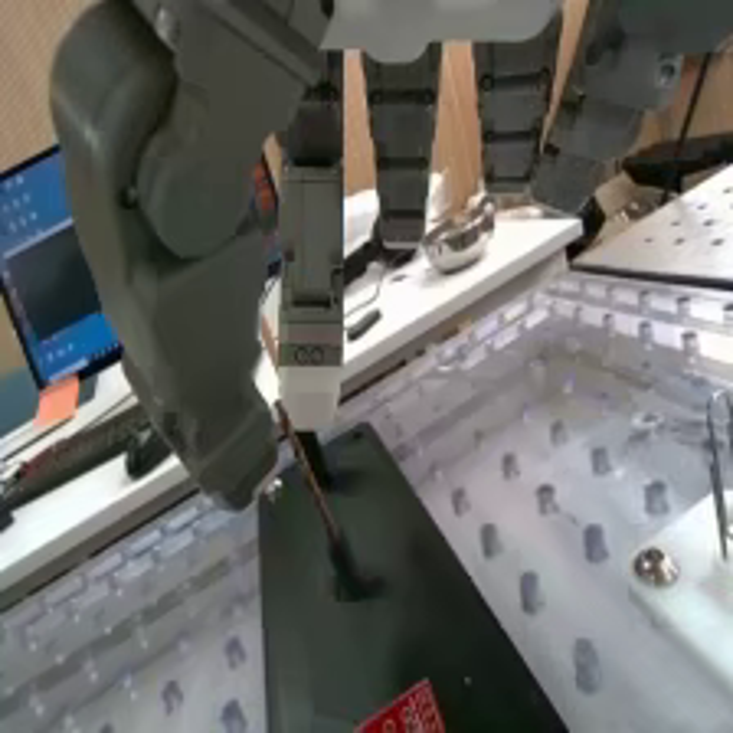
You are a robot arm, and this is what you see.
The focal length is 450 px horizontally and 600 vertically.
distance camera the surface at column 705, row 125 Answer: Roughly 214.2 centimeters.
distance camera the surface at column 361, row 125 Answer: Roughly 240.1 centimeters.
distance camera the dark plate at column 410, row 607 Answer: Roughly 14.1 centimeters.
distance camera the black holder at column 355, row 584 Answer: Roughly 15.6 centimeters.
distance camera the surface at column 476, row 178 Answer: Roughly 264.3 centimeters.
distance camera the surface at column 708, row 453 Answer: Roughly 15.0 centimeters.
